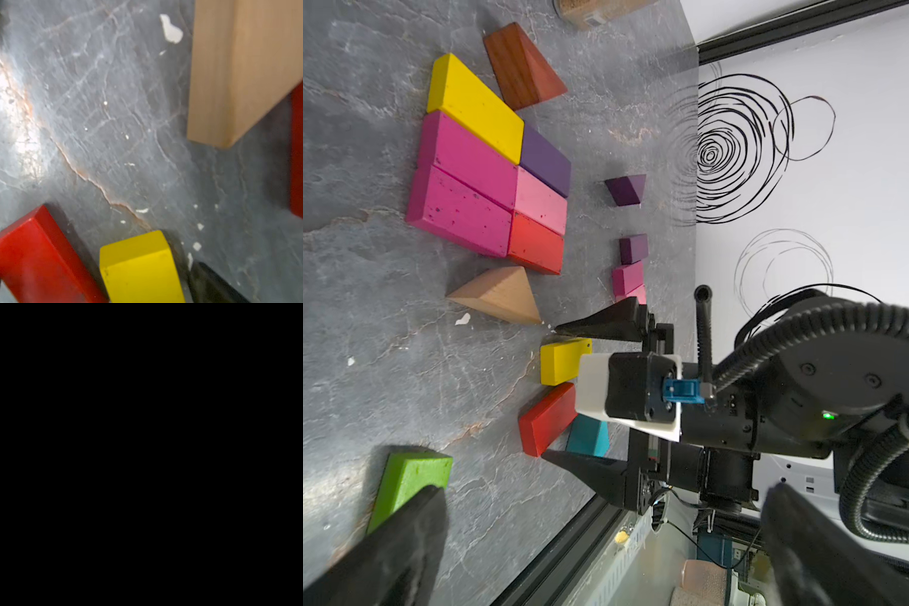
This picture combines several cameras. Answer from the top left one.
Does the yellow brick located at column 145, row 283 sit beyond the 5 centimetres mark from the camera? -> Yes
Quick one: pixel column 128, row 229 nearer the lens than the red brick located at column 46, row 271? -> No
Depth to pixel column 37, row 90, please. -> About 7.6 centimetres
Estimate the distance between the camera and pixel column 35, row 193. -> About 8.2 centimetres
What's the depth to pixel column 141, row 7? -> About 8.2 centimetres
For this image, determine the depth of pixel column 14, row 145. -> About 7.7 centimetres
Assess if pixel column 182, row 240 is at a larger distance from the camera than pixel column 18, row 245. -> Yes
Find the distance between the yellow brick located at column 145, row 283 and the red brick located at column 46, row 271. -> About 4.1 centimetres
